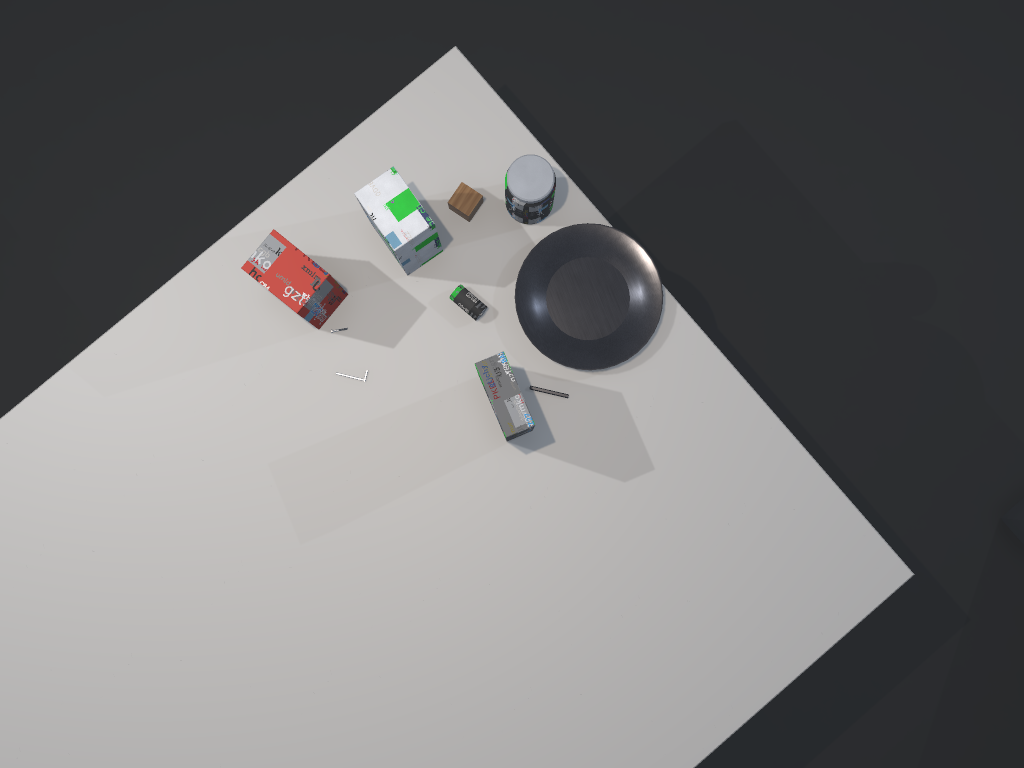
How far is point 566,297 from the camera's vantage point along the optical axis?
152.6 centimetres

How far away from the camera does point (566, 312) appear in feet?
5.000

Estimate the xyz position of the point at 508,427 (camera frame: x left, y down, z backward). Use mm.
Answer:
(4, 54, -1338)

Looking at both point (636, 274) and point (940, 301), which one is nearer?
point (636, 274)

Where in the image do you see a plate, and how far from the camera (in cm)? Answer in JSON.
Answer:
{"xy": [588, 296], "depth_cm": 152.6}

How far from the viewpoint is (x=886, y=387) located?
7.499 feet

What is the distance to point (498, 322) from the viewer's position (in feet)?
5.010

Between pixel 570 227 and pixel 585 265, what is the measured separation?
0.192 ft

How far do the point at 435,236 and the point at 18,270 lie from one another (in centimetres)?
130.6

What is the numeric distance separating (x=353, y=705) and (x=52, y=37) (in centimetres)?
168.5

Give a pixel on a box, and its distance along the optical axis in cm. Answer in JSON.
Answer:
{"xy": [400, 220], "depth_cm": 136.4}

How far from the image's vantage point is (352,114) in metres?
2.336

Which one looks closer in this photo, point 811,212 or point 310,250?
point 310,250

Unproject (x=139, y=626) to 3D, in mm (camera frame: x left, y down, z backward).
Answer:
(520, 338, -1492)

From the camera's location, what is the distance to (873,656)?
2.239 m

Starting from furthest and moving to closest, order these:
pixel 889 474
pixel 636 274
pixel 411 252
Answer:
pixel 889 474 > pixel 636 274 > pixel 411 252

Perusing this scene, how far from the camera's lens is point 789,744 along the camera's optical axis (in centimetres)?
222.4

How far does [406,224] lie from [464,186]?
0.574 ft

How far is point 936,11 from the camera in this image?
2.354m
